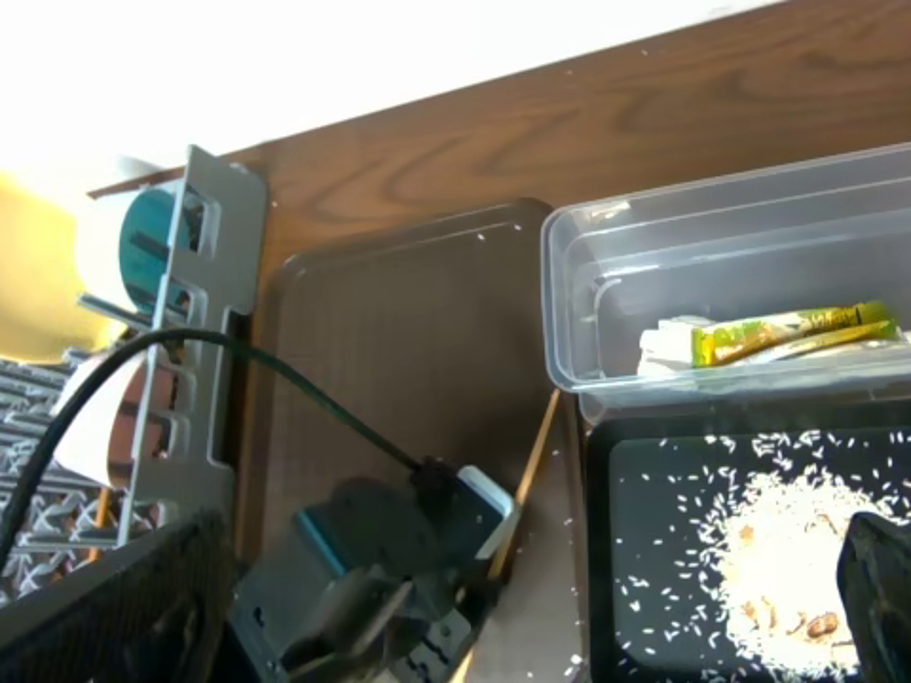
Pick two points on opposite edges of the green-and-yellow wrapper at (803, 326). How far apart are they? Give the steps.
Real span ~ 13.0 cm
Opposite edges: (692, 349), (887, 310)
Span in pixels = sqrt((887 - 692)**2 + (349 - 310)**2) = 199 px
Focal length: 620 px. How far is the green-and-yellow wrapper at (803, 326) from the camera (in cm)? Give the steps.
Distance = focal length * real span / span in pixels = 620 * 13.0 / 199 = 40.5 cm
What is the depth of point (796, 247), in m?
0.468
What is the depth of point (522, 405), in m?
0.496
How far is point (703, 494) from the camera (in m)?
0.433
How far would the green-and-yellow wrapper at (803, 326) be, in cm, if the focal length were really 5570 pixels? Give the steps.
Distance = focal length * real span / span in pixels = 5570 * 13.0 / 199 = 363.9 cm
